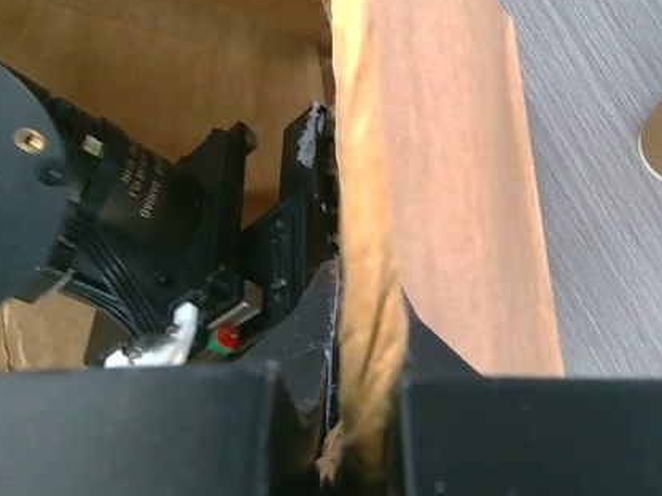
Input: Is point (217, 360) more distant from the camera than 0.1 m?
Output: Yes
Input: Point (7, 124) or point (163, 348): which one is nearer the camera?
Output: point (7, 124)
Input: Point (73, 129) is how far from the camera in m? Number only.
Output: 0.19
